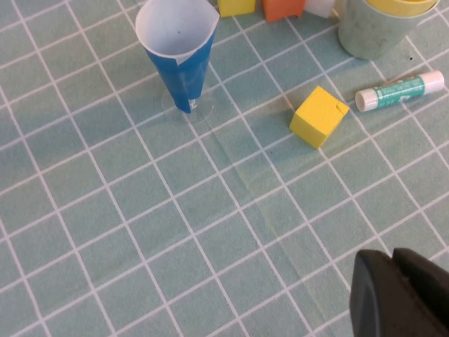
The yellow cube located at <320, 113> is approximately 0.035 m in width.
